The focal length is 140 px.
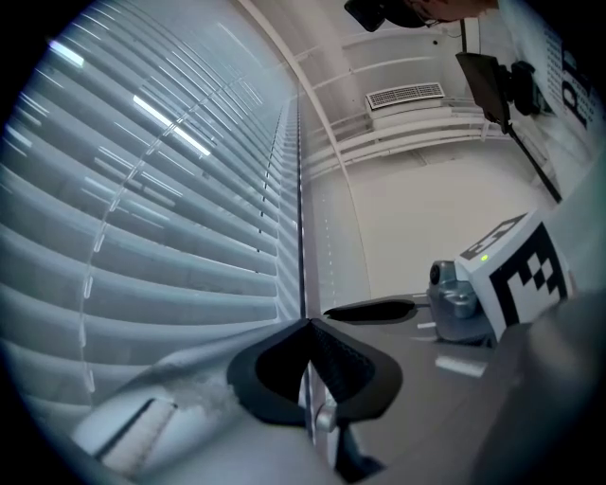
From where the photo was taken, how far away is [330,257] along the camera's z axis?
347mm

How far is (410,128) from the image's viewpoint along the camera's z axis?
1087 millimetres

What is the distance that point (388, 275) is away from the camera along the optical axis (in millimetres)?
1212

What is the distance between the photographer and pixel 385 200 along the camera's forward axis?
1.478m

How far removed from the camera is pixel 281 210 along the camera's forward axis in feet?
0.626

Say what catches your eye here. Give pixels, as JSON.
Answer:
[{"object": "thin dark cord", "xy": [300, 207]}, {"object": "ceiling vent", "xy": [406, 95]}]

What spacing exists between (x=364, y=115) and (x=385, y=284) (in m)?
2.015

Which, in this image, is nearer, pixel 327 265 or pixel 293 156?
pixel 293 156

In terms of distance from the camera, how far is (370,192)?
5.221ft

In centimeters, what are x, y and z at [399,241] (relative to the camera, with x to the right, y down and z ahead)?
(92.3, -1.9, 127.8)

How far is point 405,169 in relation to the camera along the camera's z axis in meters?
1.499

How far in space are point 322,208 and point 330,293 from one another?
0.216 m

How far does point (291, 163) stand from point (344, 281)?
0.343 metres

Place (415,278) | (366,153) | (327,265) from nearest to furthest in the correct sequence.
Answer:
(327,265)
(415,278)
(366,153)

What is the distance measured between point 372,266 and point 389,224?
0.486 m

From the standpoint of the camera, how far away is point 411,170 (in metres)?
1.459

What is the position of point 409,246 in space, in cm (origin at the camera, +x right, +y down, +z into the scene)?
(100.5, 3.7, 121.7)

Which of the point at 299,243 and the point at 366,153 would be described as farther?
the point at 366,153
